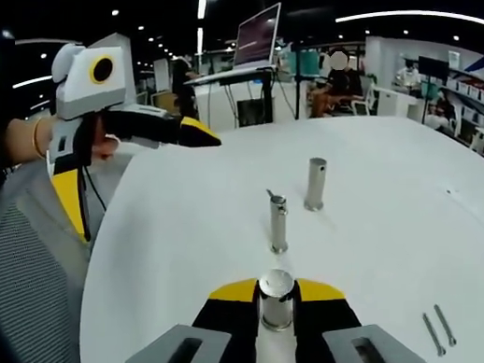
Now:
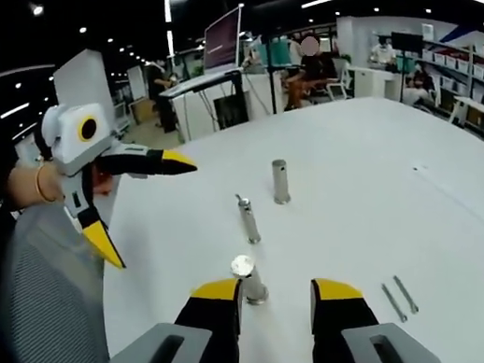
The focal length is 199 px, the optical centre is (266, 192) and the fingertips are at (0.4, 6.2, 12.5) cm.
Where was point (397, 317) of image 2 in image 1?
[436, 351]
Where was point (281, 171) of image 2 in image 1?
[320, 171]
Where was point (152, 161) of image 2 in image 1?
[169, 126]
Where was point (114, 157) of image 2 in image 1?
[125, 114]
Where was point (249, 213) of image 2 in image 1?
[283, 213]
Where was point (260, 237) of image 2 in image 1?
[287, 246]
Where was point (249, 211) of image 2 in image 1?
[282, 211]
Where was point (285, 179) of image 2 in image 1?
[322, 182]
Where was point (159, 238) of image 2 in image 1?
[163, 227]
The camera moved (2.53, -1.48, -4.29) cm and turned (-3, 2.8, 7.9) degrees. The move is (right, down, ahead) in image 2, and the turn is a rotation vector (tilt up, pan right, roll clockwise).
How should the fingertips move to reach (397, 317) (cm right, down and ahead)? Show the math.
In image 1: (436, 351)
Lens distortion: too large to triangulate
Depth by eye ≈ 13.6 cm
Right of the camera ≈ 13.2 cm
Down from the camera ≈ 12.6 cm
Offset = (right, down, depth) - fingertips = (13.2, 12.6, 13.6) - (0.4, 6.2, 12.5) = (12.8, 6.4, 1.1) cm
Is that point where the fingertips would close? no
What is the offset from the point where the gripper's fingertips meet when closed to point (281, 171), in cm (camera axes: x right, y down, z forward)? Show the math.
In image 1: (320, 171)
Lens distortion: small
Without the rotation = (320, 171) rotated by (3, -2.8, -7.9) degrees = (306, 154)
Parallax in x = 306 - 281 = 25 px
Pixels from centre = 306 - 266 = 40 px
Depth = (focal length × move right - pixels from centre × move ahead) / parallax = (199 × 2.53 - 40 × (-4.29)) / 25 = (503.47 - (-171.6)) / 25 = 675.07 / 25 = 27.0 cm
Right of the camera = (x - centre x) × depth / focal length = (281 - 266) × 27.0 / 199 = 2.0 cm
Down from the camera = (y - centre y) × depth / focal length = (171 - 192) × 27.0 / 199 = -2.8 cm
Offset = (right, down, depth) - fingertips = (2.0, -2.8, 27.0) - (0.4, 6.2, 12.5) = (1.6, -9.0, 14.5) cm
Is that point where the fingertips would close? no
